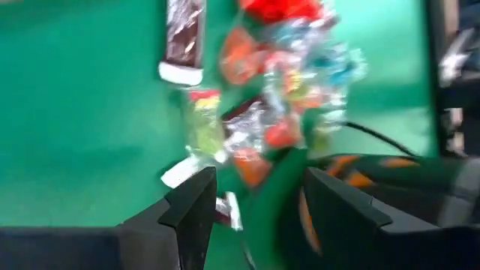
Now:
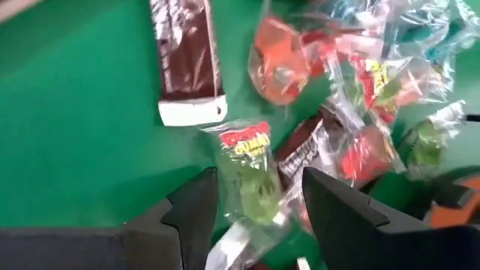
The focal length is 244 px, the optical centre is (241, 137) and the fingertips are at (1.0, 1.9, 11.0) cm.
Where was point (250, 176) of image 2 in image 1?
[204, 122]
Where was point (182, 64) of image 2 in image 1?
[180, 43]
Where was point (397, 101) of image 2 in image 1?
[306, 101]
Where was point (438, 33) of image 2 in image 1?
[338, 66]
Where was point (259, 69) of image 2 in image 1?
[226, 58]
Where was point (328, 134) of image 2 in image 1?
[261, 112]
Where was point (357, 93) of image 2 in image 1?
[283, 89]
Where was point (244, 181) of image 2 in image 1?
[200, 125]
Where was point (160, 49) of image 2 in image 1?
[169, 29]
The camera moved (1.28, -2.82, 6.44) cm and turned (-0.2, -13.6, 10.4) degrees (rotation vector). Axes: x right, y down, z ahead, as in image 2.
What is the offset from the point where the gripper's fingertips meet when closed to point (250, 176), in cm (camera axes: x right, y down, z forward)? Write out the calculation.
In image 1: (204, 122)
Lens distortion: small
Corrected for the turn = (204, 122) rotated by (0.2, 13.6, -10.4) degrees = (260, 123)
Shift in y = 123 - 176 = -53 px
Pixels from centre = 123 - 137 = -14 px
Depth = (focal length · move down - pixels from centre · move ahead) / shift = (244 · (-2.82) - (-14) · 6.44) / (-53) = (-688.08 - (-90.16)) / (-53) = -597.92 / (-53) = 11.3 cm
Right of the camera = (x - centre x) · depth / focal length = (250 - 241) · 11.3 / 244 = 0.4 cm
Down from the camera = (y - centre y) · depth / focal length = (176 - 137) · 11.3 / 244 = 1.8 cm
Offset = (right, down, depth) - fingertips = (0.4, 1.8, 11.3) - (1.0, 1.9, 11.0) = (-0.6, -0.1, 0.3) cm
Would closing now pinch that exact spot? yes
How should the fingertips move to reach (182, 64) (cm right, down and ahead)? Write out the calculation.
In image 1: (180, 43)
Lens distortion: small
Corrected for the turn = (180, 43) rotated by (0.2, 13.6, -10.4) degrees = (223, 53)
Shift in x = 223 - 182 = 41 px
Pixels from centre = 223 - 241 = -18 px
Depth = (focal length · move right - pixels from centre · move ahead) / shift = (244 · 1.28 - (-18) · 6.44) / 41 = (312.32 - (-115.92)) / 41 = 428.24 / 41 = 10.4 cm
Right of the camera = (x - centre x) · depth / focal length = (182 - 241) · 10.4 / 244 = -2.5 cm
Down from the camera = (y - centre y) · depth / focal length = (64 - 137) · 10.4 / 244 = -3.1 cm
Offset = (right, down, depth) - fingertips = (-2.5, -3.1, 10.4) - (1.0, 1.9, 11.0) = (-3.5, -5.0, -0.6) cm
Would closing now pinch that exact spot? no
